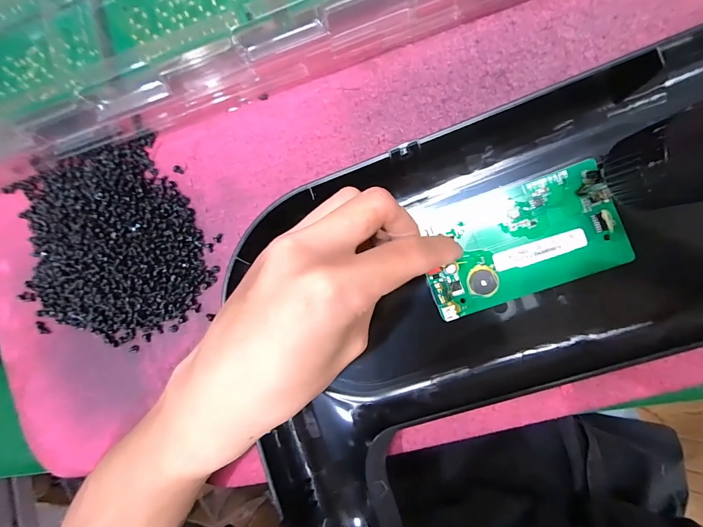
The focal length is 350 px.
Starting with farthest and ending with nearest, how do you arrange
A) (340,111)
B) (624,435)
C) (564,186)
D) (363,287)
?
(624,435) > (340,111) > (564,186) > (363,287)

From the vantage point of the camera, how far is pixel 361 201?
153 mm

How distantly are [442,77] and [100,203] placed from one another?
23.5cm

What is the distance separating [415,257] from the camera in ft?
0.487

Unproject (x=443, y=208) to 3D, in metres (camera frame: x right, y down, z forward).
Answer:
(0.055, -0.033, 0.211)

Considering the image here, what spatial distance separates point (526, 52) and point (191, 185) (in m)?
0.229

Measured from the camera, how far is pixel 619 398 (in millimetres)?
199

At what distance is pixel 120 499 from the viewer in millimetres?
185

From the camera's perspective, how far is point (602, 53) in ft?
0.665

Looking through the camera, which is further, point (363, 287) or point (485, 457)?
point (485, 457)

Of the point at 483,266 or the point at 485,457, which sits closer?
the point at 483,266

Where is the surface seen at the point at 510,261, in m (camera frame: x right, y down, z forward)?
(0.091, -0.001, 0.201)

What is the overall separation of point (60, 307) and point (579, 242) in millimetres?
341

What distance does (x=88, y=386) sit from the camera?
25.3 centimetres

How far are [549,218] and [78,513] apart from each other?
1.072 ft

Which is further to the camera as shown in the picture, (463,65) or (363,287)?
(463,65)

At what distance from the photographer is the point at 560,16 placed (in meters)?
0.207

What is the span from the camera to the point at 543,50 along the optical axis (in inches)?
8.22

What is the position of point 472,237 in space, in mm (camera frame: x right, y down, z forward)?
(71, -15, 205)

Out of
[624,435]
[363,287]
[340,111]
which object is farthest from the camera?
[624,435]

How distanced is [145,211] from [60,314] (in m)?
0.101

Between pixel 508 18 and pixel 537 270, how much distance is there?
0.499ft

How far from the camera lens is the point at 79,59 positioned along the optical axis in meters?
0.227
